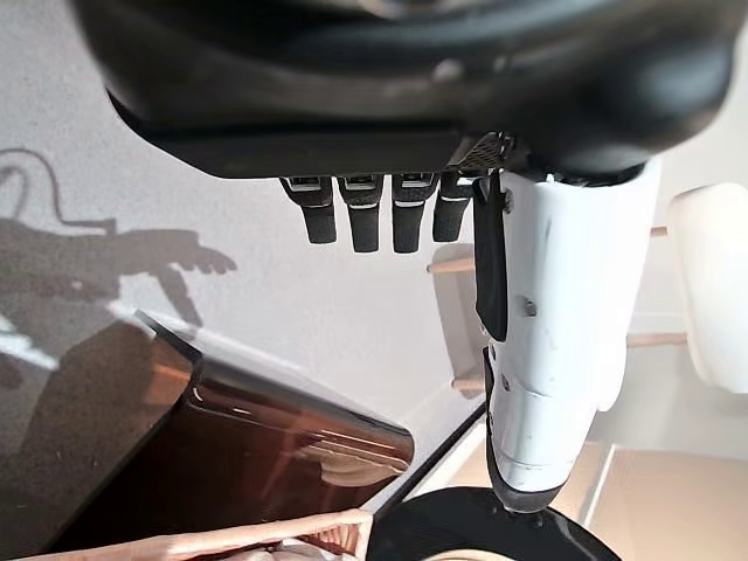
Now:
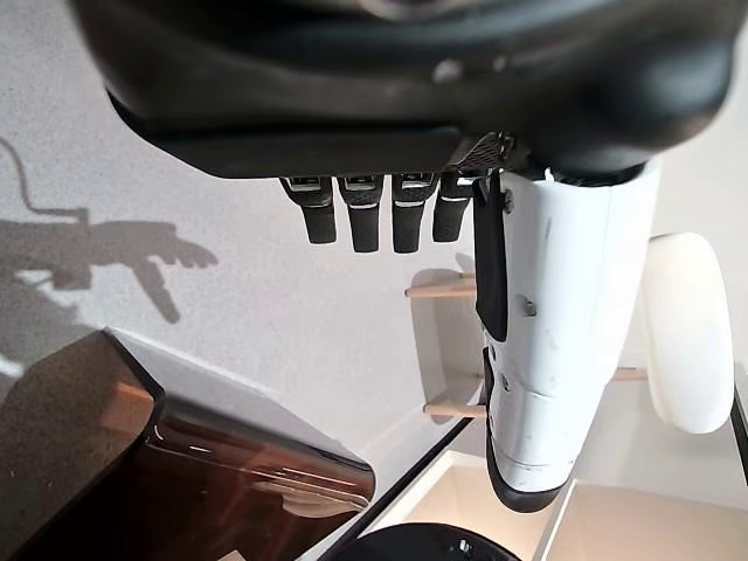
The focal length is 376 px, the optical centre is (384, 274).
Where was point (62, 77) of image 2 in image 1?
[74, 64]
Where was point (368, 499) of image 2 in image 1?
[408, 463]
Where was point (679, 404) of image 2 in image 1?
[722, 363]
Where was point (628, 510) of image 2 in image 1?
[672, 472]
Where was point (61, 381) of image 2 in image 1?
[99, 364]
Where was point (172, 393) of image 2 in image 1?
[209, 357]
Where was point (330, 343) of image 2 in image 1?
[355, 320]
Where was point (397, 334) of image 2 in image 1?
[422, 310]
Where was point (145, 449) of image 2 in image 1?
[186, 409]
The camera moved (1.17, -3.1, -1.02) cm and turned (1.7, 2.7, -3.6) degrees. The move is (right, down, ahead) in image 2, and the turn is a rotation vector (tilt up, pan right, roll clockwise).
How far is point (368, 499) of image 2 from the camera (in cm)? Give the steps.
Match in image 1: (408, 463)
Lens distortion: small
With the camera's turn undone = (408, 463) rotated by (-1.7, -2.7, 3.6) degrees = (378, 478)
Parallax in y = 478 − 499 = -21 px
Pixels from centre = 478 − 274 = 204 px
Depth = (focal length × move down − pixels from centre × move ahead) ÷ parallax = (376 × (-3.1) − 204 × (-1.02)) ÷ (-21) = (-1165.6 − (-208.08)) ÷ (-21) = -957.52 ÷ (-21) = 45.6 cm
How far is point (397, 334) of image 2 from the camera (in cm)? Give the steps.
Match in image 1: (422, 310)
Lens distortion: small
With the camera's turn undone = (422, 310) rotated by (-1.7, -2.7, 3.6) degrees = (402, 323)
Parallax in y = 323 − 334 = -11 px
Pixels from centre = 323 − 274 = 49 px
Depth = (focal length × move down − pixels from centre × move ahead) ÷ parallax = (376 × (-3.1) − 49 × (-1.02)) ÷ (-11) = (-1165.6 − (-49.98)) ÷ (-11) = -1115.62 ÷ (-11) = 101.4 cm
